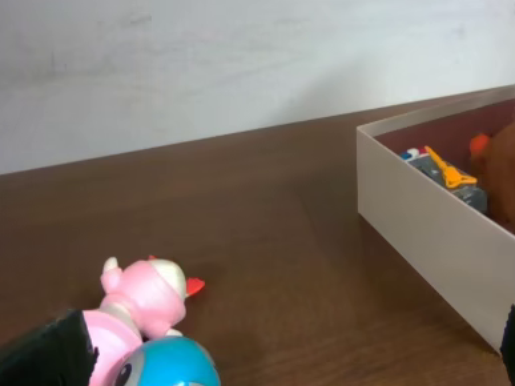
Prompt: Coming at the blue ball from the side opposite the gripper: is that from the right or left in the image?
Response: left

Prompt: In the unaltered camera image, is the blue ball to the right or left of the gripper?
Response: left

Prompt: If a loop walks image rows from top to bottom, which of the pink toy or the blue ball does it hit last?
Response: the blue ball

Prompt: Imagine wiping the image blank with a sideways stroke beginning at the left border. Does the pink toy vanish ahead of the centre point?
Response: yes

